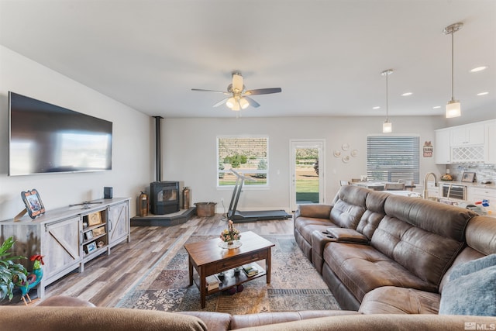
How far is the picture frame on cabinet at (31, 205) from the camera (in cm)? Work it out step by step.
Endpoints: (28, 190), (38, 216)
Actual size ≈ 33.1 cm
Apparent size = √((38 - 28)² + (216 - 190)²) = 28 px
Focal length ≈ 200 px
Distance = focal length × actual size / apparent size = 200 × 33.1 / 28 = 236.4 cm
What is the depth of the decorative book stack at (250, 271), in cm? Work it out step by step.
Endpoints: (246, 265), (254, 276)
Actual size ≈ 16.5 cm
Apparent size = √((254 - 246)² + (276 - 265)²) = 14 px
Distance = focal length × actual size / apparent size = 200 × 16.5 / 14 = 235.7 cm
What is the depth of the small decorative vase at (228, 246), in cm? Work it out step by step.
Endpoints: (218, 245), (242, 243)
Actual size ≈ 28.3 cm
Apparent size = √((242 - 218)² + (245 - 243)²) = 24 px
Distance = focal length × actual size / apparent size = 200 × 28.3 / 24 = 235.8 cm
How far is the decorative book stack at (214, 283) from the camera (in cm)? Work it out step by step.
Endpoints: (206, 286), (221, 281)
Actual size ≈ 16.6 cm
Apparent size = √((221 - 206)² + (286 - 281)²) = 16 px
Distance = focal length × actual size / apparent size = 200 × 16.6 / 16 = 207.5 cm
